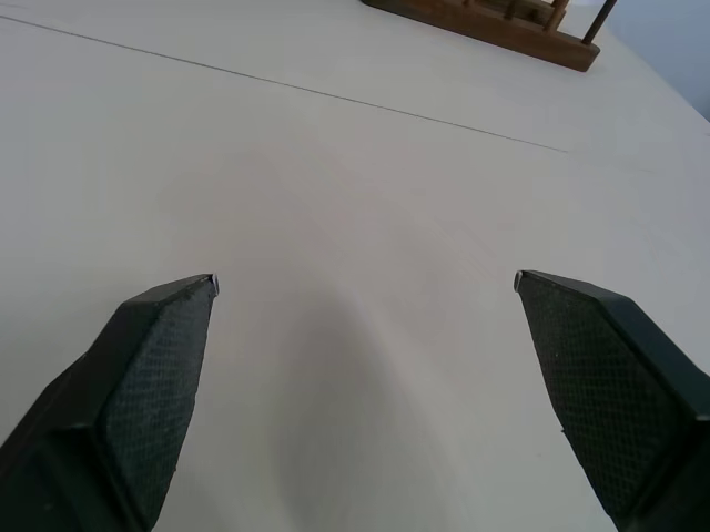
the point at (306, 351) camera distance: 4.9 inches
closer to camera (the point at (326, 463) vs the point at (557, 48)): the point at (326, 463)
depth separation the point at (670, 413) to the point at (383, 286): 3.6 inches
